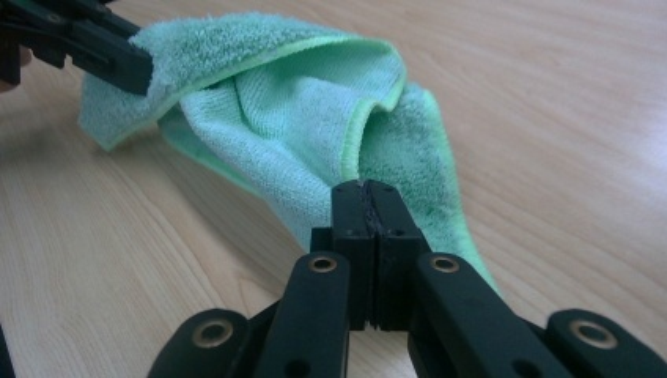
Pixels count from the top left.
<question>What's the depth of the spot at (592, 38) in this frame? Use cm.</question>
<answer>Depth: 29.2 cm.</answer>
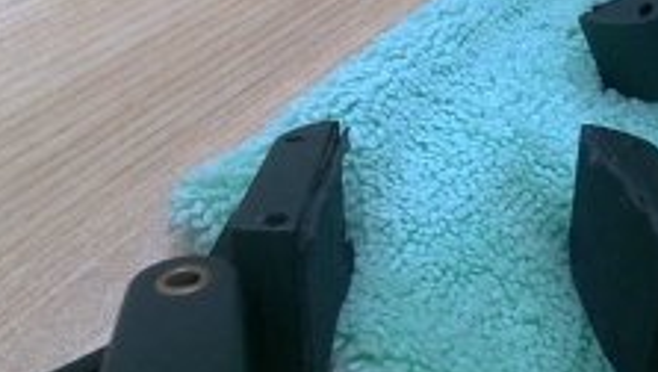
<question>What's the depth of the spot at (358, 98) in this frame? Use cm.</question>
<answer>Depth: 10.9 cm.</answer>
